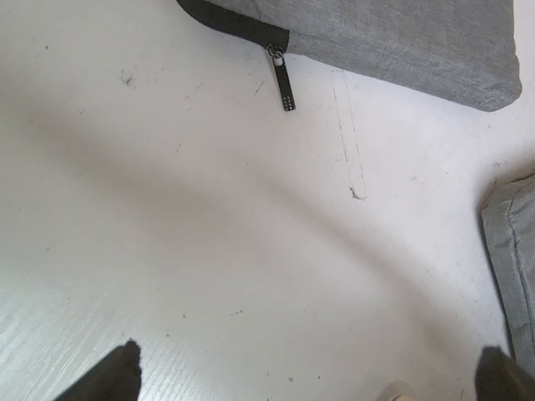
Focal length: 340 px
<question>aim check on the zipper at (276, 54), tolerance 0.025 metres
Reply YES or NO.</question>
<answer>NO</answer>
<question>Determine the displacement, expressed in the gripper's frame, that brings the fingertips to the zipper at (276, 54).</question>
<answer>0.019 metres left, 0.054 metres up, 0.159 metres forward</answer>
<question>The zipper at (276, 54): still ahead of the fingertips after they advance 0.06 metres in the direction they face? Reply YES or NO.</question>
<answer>YES</answer>
